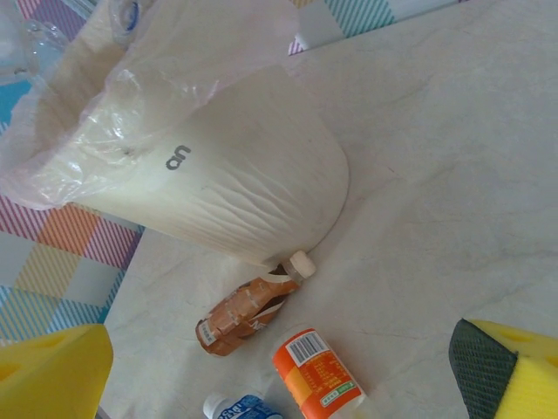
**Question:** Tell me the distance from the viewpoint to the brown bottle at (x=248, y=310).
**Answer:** approximately 15.7 inches

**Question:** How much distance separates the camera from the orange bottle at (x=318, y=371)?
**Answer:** approximately 12.3 inches

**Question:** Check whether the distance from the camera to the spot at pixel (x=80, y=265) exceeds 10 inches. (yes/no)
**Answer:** yes

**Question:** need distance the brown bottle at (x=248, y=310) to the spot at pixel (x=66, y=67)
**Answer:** approximately 13.9 inches

